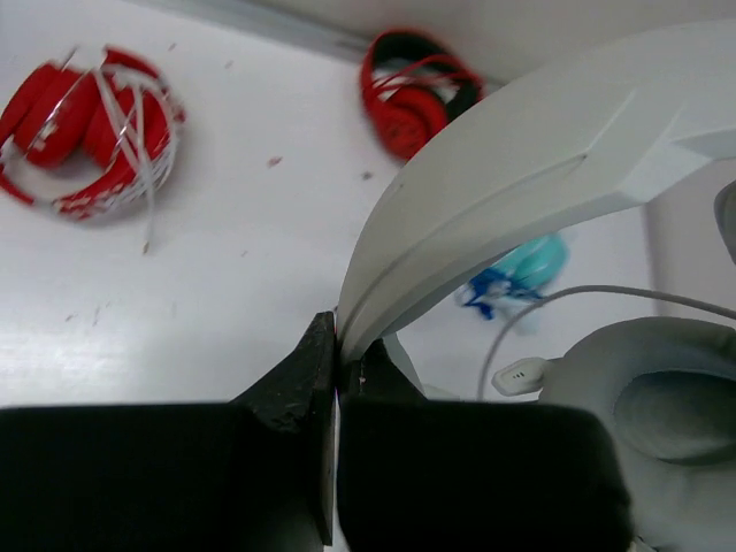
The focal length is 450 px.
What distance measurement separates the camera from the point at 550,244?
21.76 inches

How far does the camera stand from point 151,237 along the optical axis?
0.426 m

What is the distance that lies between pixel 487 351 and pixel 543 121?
20.44 inches

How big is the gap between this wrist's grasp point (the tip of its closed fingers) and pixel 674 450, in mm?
130

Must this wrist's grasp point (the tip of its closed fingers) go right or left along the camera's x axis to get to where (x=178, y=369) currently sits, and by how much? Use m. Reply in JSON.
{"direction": "left", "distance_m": 0.170}

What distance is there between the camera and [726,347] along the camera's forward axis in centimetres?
17.7

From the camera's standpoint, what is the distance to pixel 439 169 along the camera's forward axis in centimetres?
9.5

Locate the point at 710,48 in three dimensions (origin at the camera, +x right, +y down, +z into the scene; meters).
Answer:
(0.060, -0.040, 0.078)

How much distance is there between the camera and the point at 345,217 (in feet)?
1.703

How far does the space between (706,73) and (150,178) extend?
1.258 feet

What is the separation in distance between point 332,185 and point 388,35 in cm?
20.3

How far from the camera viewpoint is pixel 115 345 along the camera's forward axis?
39.9 centimetres

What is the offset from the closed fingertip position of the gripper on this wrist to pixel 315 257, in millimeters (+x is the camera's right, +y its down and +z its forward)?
(-51, -42, 346)

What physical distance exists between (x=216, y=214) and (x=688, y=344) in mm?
405

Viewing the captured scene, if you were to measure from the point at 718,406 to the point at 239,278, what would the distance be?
39.2 cm

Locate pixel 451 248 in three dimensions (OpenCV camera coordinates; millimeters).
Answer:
(16, -6, 86)

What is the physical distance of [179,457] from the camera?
32 millimetres

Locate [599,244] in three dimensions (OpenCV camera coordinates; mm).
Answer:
(362, -56, 703)

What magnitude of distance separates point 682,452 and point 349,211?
1.341 ft

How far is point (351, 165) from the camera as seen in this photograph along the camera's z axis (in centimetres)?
53.4

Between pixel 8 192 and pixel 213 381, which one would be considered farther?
pixel 213 381

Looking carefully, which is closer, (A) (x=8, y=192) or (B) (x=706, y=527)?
(B) (x=706, y=527)

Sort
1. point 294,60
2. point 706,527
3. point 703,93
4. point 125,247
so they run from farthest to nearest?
point 294,60 → point 125,247 → point 706,527 → point 703,93

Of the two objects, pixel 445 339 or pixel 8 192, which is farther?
pixel 445 339

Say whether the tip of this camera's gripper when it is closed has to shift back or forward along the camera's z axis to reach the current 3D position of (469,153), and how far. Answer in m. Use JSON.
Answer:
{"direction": "back", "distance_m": 0.058}

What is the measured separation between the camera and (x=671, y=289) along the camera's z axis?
73.2cm

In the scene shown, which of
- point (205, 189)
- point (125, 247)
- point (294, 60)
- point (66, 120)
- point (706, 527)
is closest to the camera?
point (706, 527)
